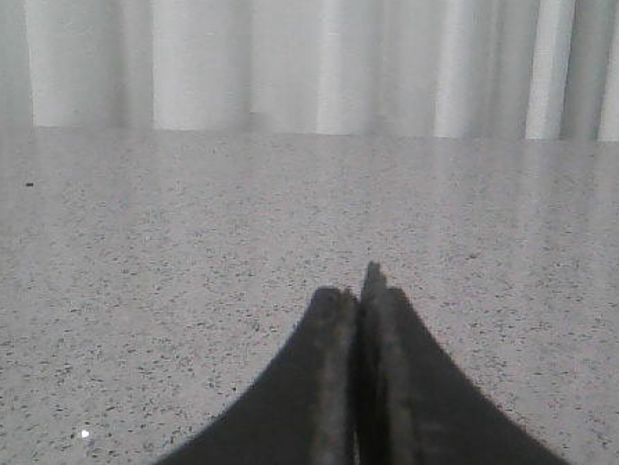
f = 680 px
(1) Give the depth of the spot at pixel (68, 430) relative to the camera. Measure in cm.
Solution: about 27.7cm
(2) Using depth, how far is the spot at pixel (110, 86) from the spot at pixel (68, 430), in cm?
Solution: about 56.4cm
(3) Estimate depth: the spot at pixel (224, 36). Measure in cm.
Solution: about 73.4cm
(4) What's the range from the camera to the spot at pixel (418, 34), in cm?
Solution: about 73.2cm
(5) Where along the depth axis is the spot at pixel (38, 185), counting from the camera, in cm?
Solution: about 57.4cm
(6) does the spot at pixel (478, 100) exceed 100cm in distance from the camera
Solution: no
